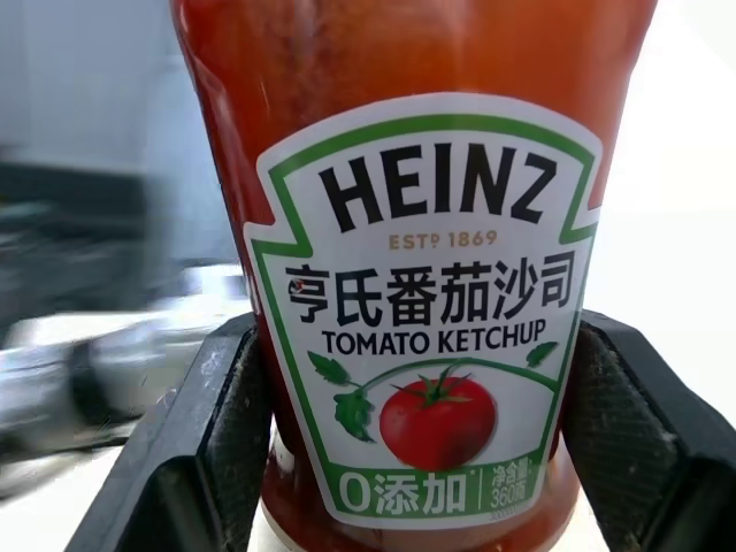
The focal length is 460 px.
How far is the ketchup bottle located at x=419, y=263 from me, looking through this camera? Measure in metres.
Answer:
0.060 m
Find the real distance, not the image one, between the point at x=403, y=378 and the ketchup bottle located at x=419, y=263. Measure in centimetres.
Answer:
1.8 cm
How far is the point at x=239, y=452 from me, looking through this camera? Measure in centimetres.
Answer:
6.9 cm
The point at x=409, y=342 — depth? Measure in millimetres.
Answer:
64 mm
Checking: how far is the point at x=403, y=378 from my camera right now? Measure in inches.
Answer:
2.6 in
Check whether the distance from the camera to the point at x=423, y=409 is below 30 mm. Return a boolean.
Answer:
false
